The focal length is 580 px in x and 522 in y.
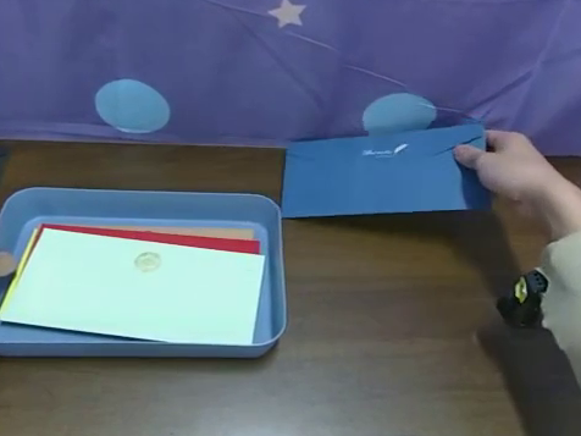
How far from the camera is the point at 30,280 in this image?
530 mm

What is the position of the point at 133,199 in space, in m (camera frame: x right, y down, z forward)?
(-0.159, -0.021, 0.583)

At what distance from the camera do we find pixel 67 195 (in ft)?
1.88

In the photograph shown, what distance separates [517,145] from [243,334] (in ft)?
1.07

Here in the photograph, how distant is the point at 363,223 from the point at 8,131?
0.43m

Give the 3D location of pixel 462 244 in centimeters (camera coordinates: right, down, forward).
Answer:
(18.8, 3.1, 64.7)

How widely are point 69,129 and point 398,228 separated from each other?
0.41 m

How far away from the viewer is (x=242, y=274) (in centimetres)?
56.3

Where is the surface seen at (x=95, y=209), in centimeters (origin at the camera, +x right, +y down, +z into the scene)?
(-19.5, -1.0, 57.7)

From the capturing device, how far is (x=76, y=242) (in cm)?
56.0

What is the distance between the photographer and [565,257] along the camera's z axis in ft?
1.48

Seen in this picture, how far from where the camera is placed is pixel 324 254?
62.1 centimetres

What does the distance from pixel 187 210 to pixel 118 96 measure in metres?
0.17

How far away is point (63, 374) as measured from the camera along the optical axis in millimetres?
492

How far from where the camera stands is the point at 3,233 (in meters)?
0.54

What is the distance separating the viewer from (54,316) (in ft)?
1.66
